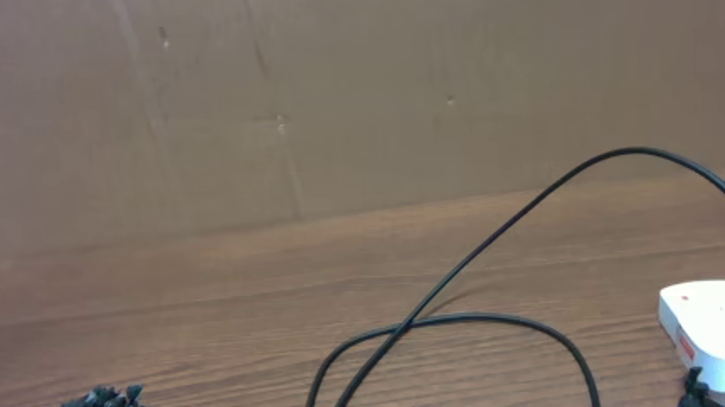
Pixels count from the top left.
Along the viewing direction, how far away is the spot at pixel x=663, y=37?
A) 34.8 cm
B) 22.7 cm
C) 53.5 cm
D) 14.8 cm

C

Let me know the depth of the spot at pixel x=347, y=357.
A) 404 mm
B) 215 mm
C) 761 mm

A

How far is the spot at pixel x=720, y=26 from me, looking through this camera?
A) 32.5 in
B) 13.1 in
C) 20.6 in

C

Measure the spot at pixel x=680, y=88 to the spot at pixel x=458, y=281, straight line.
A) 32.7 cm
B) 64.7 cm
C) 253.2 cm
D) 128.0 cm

A

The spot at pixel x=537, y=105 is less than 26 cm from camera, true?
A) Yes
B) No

B

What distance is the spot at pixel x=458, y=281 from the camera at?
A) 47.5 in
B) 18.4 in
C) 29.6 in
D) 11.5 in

B

